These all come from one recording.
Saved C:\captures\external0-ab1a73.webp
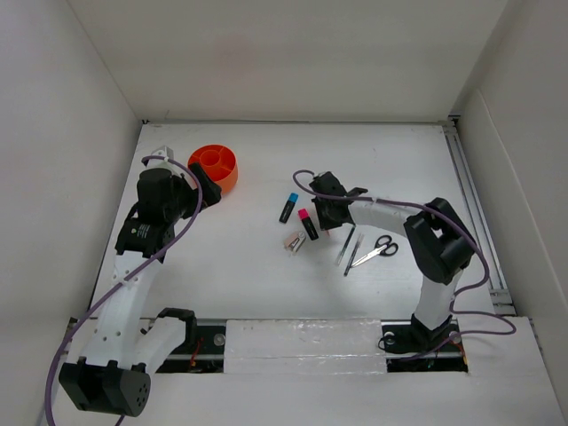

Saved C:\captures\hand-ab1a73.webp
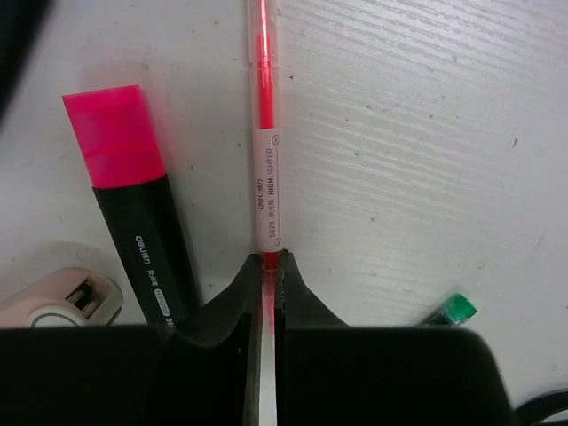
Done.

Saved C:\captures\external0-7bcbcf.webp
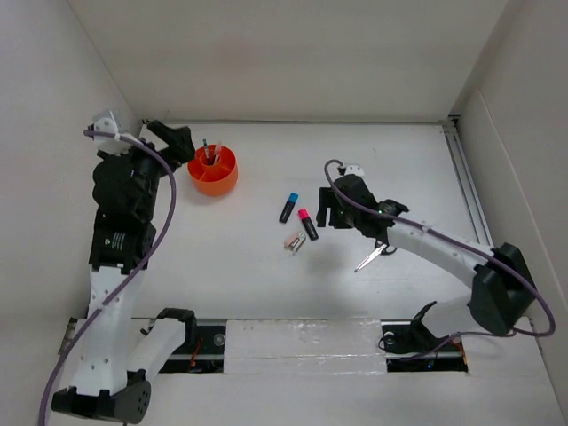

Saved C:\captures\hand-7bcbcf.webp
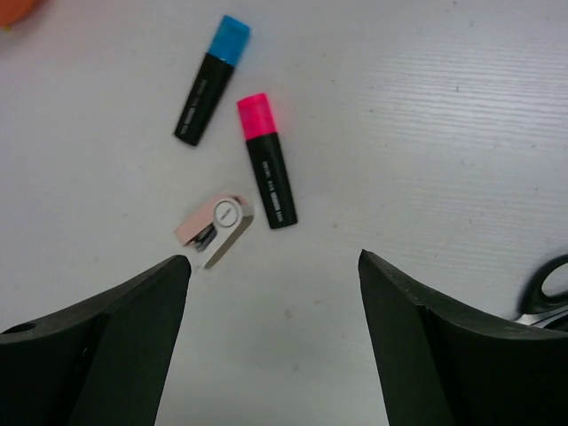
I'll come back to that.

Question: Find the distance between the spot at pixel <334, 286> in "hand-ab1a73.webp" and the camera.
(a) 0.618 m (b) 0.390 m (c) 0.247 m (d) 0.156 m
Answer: d

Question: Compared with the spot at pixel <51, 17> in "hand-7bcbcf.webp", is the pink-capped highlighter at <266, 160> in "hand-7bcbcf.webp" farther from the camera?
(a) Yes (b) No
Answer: b

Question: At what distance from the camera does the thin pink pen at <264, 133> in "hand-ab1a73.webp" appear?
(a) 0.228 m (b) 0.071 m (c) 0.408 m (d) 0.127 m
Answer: d

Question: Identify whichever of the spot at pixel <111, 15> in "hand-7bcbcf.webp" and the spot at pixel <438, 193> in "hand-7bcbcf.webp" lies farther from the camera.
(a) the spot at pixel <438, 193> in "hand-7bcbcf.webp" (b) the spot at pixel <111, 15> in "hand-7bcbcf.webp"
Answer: b

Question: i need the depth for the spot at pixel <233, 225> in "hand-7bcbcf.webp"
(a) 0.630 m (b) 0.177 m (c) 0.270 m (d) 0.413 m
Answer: c

